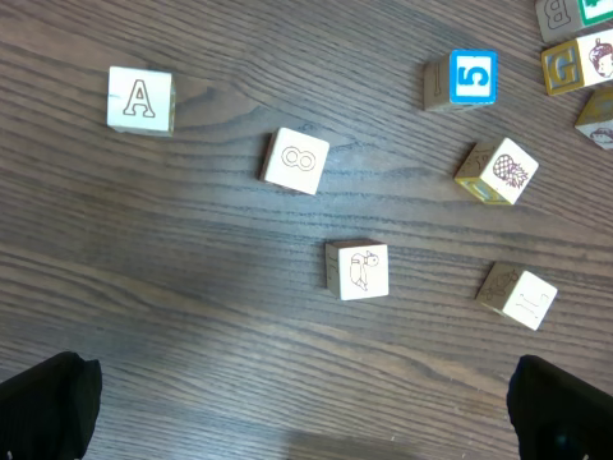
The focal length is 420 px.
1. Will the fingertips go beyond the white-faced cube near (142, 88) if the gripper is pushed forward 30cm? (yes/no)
Yes.
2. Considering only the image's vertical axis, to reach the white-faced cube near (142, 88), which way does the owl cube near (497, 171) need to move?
Up.
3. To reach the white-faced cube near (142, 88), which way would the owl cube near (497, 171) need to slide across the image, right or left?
Left.
